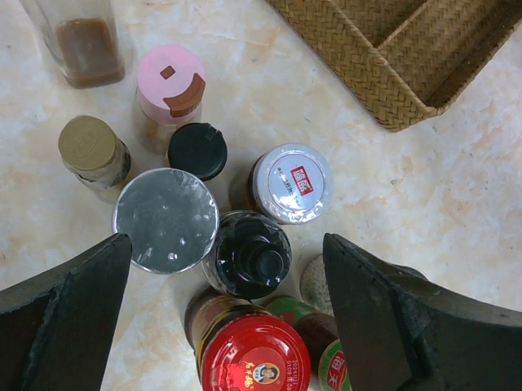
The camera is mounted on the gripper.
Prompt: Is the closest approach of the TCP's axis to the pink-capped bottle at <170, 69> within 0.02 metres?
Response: no

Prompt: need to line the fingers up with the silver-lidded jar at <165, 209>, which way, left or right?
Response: left

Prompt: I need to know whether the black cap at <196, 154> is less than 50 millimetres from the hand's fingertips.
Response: no

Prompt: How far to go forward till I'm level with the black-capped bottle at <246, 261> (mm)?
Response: 22 millimetres

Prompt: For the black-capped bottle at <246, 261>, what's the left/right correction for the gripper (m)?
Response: 0.013 metres right

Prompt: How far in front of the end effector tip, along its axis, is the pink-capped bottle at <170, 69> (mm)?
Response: 136 millimetres

